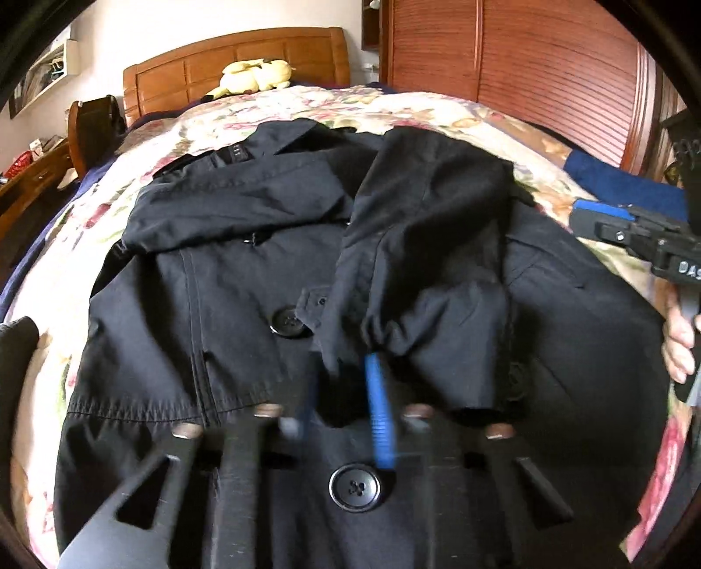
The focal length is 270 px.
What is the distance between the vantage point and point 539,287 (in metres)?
0.161

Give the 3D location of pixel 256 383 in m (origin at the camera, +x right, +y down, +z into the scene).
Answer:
(-0.043, 0.044, 0.124)

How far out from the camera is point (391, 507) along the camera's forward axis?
83 millimetres

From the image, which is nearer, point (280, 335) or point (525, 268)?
point (280, 335)

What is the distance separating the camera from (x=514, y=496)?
0.130 ft

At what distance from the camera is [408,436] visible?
67mm

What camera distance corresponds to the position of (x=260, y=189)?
235mm

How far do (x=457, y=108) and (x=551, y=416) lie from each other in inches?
31.88

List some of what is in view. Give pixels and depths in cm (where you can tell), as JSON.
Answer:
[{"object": "blue cloth", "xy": [622, 188]}, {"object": "slatted wardrobe", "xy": [526, 66]}, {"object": "black double-breasted coat", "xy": [246, 285], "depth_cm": 17.5}]

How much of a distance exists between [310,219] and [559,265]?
0.218 metres

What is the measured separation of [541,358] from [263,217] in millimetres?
233

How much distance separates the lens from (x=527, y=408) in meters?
0.106

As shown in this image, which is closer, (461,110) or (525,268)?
(525,268)

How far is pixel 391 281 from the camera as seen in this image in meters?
0.130

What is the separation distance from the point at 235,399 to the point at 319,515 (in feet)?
0.220

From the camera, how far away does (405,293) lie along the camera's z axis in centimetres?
13.3

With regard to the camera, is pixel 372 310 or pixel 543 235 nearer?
pixel 372 310

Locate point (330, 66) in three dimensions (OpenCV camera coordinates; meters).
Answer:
(-0.081, -1.420, 1.236)
